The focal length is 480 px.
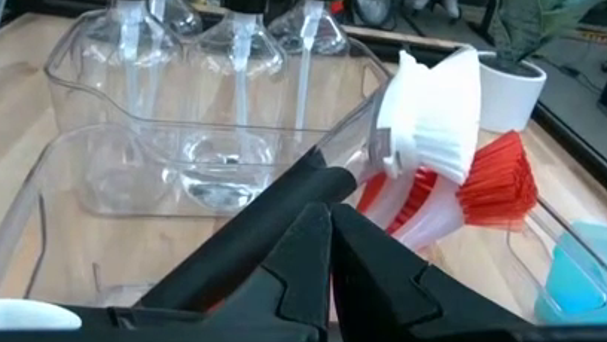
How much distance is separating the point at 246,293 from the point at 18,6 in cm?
78.0

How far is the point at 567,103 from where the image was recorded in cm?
363.5

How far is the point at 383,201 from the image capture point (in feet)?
0.90

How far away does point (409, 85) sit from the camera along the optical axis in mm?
255

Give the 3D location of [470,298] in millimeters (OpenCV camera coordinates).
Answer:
(23, 17, 68)

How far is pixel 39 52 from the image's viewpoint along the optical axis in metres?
0.58

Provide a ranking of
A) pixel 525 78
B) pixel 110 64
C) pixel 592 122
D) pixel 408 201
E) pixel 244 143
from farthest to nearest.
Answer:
pixel 592 122 → pixel 525 78 → pixel 244 143 → pixel 110 64 → pixel 408 201

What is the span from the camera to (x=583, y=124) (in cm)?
332.5

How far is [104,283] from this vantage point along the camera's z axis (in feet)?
0.99

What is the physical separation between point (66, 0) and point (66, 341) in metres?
0.84

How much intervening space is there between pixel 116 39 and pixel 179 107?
62 mm

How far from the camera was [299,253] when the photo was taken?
0.08 meters

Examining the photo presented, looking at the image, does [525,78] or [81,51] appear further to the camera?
[525,78]

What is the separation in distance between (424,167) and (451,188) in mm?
18

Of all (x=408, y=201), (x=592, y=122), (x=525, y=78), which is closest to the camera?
(x=408, y=201)

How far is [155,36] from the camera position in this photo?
314 millimetres

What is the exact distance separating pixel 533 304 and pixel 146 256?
0.900 ft

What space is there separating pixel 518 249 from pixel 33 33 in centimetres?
63.6

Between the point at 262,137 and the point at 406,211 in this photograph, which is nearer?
the point at 406,211

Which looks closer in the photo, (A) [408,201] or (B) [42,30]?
(A) [408,201]

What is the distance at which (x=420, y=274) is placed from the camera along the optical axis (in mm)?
75

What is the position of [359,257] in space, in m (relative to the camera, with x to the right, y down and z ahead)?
(0.010, 0.015, 0.086)

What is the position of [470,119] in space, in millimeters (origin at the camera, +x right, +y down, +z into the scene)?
(82, -25, 239)
